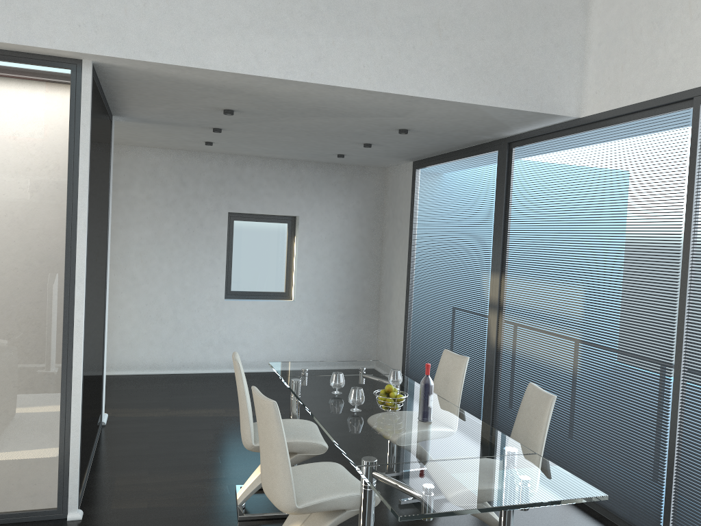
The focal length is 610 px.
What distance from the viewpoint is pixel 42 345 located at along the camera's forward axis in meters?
3.53

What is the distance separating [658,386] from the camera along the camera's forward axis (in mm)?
3617

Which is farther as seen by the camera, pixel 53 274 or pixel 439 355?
pixel 439 355

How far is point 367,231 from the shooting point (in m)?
8.06

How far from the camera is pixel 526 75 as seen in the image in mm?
4228

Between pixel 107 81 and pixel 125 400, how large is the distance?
3428mm

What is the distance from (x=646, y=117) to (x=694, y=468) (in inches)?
82.9

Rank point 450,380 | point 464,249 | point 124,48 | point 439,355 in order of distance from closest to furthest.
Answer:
point 124,48, point 450,380, point 464,249, point 439,355

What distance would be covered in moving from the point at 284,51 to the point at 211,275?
4241 mm

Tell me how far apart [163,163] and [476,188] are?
3.75 meters

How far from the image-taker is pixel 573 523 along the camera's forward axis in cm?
388

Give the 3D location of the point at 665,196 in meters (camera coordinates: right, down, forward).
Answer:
(1.88, -0.39, 3.63)

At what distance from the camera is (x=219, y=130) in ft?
18.4

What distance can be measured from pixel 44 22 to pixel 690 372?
13.3 feet

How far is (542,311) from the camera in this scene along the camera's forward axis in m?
4.77

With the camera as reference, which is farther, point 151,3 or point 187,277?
point 187,277

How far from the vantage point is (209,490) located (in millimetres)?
4102

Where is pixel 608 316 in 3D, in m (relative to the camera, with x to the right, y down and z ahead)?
(1.72, 0.36, 4.04)

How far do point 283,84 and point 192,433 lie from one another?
3.10m

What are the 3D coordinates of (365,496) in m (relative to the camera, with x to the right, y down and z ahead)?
(0.07, 1.07, 2.79)

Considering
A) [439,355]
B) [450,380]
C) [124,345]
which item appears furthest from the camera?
[124,345]

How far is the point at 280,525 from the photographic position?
3.66m

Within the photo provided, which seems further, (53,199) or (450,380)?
(450,380)
